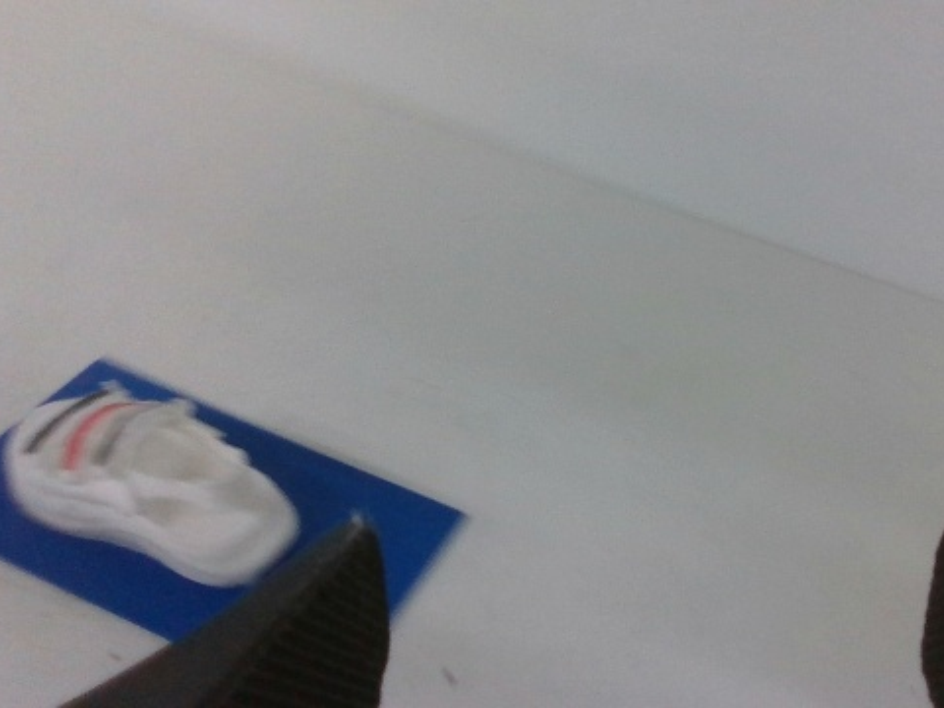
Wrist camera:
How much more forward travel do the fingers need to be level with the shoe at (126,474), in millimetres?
206
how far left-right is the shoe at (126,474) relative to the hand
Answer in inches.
left by 7.6
